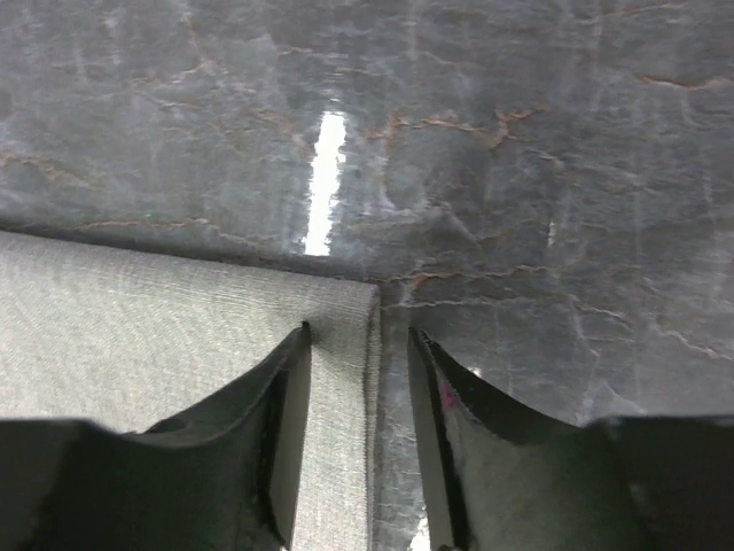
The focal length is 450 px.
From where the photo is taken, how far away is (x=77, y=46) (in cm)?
14.7

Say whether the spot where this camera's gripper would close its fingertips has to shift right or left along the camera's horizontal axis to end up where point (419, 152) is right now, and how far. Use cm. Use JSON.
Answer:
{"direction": "right", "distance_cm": 1.8}

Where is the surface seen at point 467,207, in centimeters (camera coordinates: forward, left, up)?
(13.3, -3.0, 2.1)

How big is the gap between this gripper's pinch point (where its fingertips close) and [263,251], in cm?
4.5

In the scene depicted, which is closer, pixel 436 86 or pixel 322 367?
pixel 436 86

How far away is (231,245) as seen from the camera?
0.160 m

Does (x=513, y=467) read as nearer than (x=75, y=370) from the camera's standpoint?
Yes

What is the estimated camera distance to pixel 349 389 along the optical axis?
0.526ft

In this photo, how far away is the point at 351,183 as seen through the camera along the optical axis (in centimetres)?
13.9

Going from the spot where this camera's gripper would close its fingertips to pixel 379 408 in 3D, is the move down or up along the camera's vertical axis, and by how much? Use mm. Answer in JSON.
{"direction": "down", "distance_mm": 29}

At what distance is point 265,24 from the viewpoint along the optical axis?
0.129 metres

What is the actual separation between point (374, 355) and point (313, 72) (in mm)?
92

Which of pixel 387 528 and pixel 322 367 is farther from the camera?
pixel 387 528

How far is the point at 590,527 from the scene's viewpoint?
0.128 feet

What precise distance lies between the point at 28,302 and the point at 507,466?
217 mm

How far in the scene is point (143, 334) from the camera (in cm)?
18.1

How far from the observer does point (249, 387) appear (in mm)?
95

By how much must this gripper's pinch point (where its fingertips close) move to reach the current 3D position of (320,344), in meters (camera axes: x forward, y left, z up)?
(0.008, 0.014, -0.003)

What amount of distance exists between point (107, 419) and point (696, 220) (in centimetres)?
24.4

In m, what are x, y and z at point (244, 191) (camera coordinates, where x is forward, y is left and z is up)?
(0.150, 0.040, 0.029)

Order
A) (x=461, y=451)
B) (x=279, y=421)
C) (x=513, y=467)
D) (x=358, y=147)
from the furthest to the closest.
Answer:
1. (x=358, y=147)
2. (x=279, y=421)
3. (x=461, y=451)
4. (x=513, y=467)

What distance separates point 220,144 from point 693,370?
0.163 m

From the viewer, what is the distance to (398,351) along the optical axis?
15.7 cm

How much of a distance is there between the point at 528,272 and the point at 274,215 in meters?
0.083

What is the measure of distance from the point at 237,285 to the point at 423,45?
0.097 metres

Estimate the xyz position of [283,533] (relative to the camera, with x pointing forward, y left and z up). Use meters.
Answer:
(0.099, 0.018, -0.057)

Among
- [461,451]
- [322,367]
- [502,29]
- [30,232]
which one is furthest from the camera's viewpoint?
[30,232]
